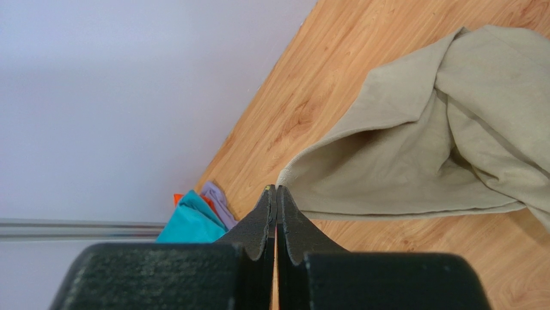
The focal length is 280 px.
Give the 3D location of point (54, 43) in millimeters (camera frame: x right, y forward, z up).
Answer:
(-317, 391, 161)

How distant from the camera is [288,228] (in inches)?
3.43

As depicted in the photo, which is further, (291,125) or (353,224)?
(291,125)

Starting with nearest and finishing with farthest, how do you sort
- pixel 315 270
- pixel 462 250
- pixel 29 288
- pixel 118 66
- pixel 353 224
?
pixel 315 270 → pixel 462 250 → pixel 353 224 → pixel 118 66 → pixel 29 288

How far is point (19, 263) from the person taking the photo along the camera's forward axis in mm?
510

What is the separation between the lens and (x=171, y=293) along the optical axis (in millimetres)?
30

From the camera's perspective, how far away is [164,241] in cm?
57.2

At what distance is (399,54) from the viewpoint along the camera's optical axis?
418mm

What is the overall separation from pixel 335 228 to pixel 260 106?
309 mm

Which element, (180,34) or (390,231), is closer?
(390,231)

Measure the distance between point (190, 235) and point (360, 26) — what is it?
0.495 metres

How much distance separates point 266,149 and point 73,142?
349 mm

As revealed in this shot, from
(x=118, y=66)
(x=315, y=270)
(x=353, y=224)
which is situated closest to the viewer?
(x=315, y=270)

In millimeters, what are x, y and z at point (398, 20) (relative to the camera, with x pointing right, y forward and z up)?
(186, 429, 212)

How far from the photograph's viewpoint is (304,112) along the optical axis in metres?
0.519

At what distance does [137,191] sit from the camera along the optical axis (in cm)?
63.6

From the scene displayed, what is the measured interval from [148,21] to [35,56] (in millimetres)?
161

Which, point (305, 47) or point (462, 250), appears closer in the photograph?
point (462, 250)

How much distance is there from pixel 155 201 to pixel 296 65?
46.3 centimetres

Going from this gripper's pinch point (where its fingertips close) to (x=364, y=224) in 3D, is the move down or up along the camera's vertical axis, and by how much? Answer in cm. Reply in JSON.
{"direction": "down", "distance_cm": 7.8}

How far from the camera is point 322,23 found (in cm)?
53.3

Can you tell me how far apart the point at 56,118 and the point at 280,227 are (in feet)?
1.710

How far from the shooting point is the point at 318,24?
540mm

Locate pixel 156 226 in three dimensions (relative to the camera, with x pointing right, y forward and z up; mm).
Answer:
(-321, 728, -180)

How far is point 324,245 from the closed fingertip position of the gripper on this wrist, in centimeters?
11.6

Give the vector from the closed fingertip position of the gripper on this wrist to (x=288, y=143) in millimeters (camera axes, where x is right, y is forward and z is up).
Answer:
(19, 382, 47)

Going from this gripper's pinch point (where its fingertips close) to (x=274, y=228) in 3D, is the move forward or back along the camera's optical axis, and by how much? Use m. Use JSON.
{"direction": "back", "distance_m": 0.058}
